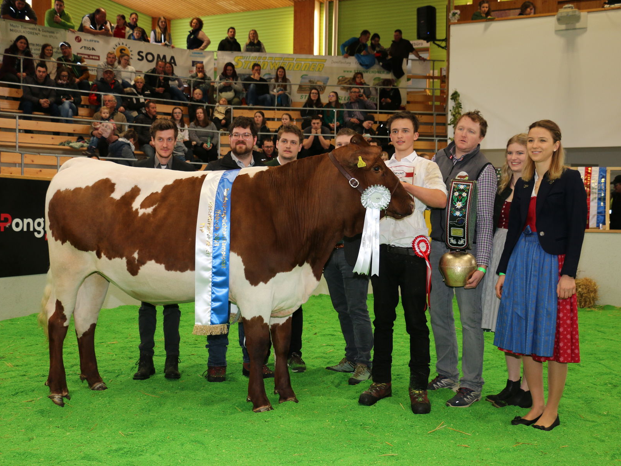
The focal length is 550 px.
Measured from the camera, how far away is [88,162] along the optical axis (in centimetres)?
424

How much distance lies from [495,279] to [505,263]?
32cm

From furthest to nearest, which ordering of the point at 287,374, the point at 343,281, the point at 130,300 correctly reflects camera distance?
1. the point at 130,300
2. the point at 343,281
3. the point at 287,374

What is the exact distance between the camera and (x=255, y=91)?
45.4 ft

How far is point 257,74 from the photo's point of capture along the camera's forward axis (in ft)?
45.7

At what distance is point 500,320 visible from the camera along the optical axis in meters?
3.60

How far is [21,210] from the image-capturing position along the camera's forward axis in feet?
21.7

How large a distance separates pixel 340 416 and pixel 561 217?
1902mm

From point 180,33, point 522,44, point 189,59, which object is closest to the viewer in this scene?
point 522,44

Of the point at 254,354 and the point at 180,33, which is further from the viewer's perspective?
the point at 180,33

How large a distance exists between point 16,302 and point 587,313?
24.8 feet

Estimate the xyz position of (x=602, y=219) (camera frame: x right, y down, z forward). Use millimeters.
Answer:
(4525, -207, 8496)

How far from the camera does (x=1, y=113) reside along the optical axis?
10.4m

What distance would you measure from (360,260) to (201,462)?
5.08 feet

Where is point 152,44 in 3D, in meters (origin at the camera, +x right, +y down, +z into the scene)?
(-4.06, -4.83, 14.01)

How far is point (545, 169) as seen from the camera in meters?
3.49

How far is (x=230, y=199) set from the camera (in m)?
3.72

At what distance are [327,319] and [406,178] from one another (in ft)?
11.8

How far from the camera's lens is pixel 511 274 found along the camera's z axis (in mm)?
3545

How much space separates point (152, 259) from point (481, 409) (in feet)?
8.22

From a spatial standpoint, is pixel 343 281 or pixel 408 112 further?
pixel 343 281

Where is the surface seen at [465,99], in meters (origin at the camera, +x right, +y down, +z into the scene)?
(3.39, -2.93, 11.98)
